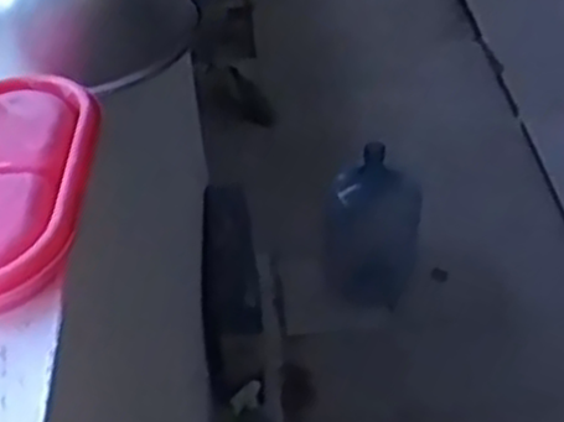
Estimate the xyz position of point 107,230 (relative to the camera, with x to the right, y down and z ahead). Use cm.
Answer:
(-38.2, 4.4, 194.1)

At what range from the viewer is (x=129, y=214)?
1974 mm

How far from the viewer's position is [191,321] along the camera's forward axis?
2.016 metres

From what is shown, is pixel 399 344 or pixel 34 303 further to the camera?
pixel 399 344

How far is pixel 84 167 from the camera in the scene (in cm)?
66.6

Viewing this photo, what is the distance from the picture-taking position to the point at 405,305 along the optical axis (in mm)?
2623

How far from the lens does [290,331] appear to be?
2.527 metres

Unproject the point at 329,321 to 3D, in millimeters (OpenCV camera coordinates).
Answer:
(133, 316, 2573)

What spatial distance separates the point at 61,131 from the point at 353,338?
75.13 inches

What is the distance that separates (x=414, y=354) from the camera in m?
2.515

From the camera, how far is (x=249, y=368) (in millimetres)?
2026

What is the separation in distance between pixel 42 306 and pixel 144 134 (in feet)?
4.669

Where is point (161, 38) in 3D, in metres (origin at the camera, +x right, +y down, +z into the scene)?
(-0.116, -0.165, 0.864)

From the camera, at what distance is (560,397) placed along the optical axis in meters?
2.485

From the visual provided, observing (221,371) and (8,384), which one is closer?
(8,384)

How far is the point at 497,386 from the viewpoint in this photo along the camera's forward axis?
248.7cm

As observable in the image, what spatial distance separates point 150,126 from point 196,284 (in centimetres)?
37.2

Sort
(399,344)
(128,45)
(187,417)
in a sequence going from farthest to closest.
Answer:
(399,344) → (187,417) → (128,45)

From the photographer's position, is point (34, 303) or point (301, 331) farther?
point (301, 331)

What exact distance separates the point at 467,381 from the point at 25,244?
2.032 m

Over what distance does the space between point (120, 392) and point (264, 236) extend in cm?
75.9

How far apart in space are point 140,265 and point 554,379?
4.062ft

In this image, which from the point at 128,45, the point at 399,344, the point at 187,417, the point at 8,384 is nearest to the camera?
the point at 8,384
